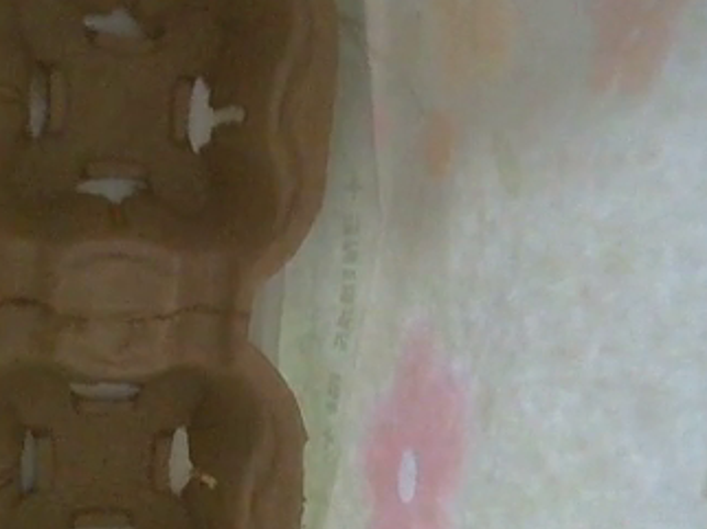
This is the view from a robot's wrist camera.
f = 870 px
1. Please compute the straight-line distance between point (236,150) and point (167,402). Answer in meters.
0.083 m.
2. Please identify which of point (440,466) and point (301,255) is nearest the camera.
Point (440,466).
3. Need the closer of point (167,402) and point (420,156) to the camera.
Point (420,156).
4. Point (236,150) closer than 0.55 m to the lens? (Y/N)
Y.
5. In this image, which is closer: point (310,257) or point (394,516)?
Point (394,516).
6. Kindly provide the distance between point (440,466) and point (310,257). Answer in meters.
0.103 m.
